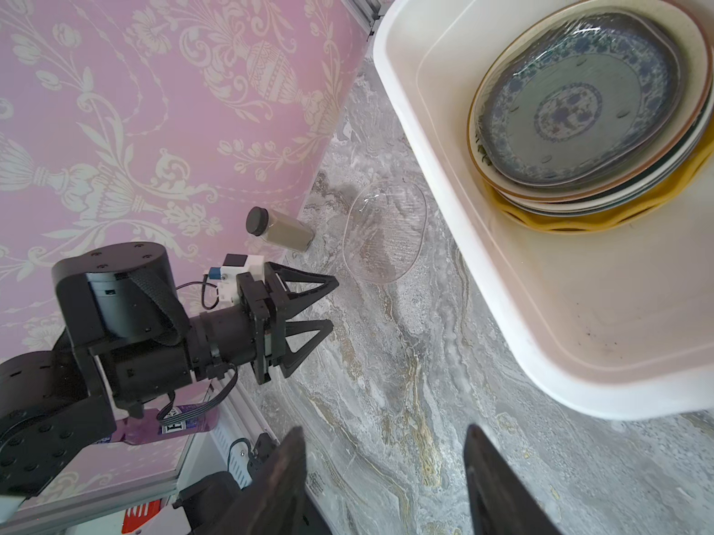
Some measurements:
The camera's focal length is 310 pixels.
> How much up-down offset separates the blue patterned plate located at (x=572, y=104) from the TCP's approach line in the tool frame?
up by 8.5 centimeters
> How far must the jaws travel forward to reach the level of the blue patterned plate located at (x=572, y=104)?
25.7 centimeters
> In the wrist view, how should the gripper be shifted to sit in line with the yellow scalloped plate located at (x=606, y=220)?
right by 19.5 centimeters / up by 0.2 centimeters
> Looking at the image, does the blue patterned plate located at (x=572, y=104) sit to the right of the end effector? Yes or no?
yes
> What's the z-distance of the yellow scalloped plate located at (x=606, y=220) from the camera?
26.5 centimeters
